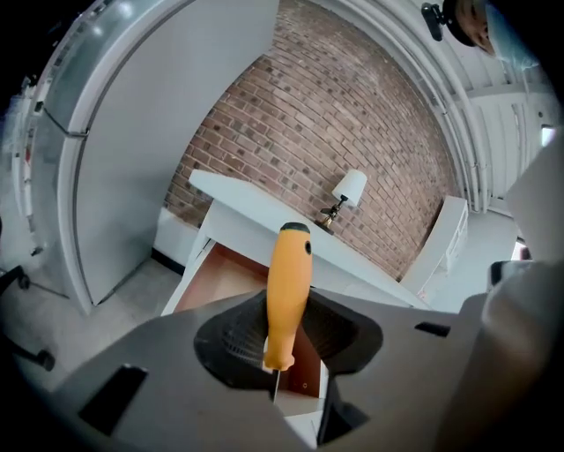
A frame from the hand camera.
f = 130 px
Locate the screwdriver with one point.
x=288, y=287

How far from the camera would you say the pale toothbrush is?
not in the image

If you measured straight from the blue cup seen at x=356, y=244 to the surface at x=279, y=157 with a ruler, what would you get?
not in the image

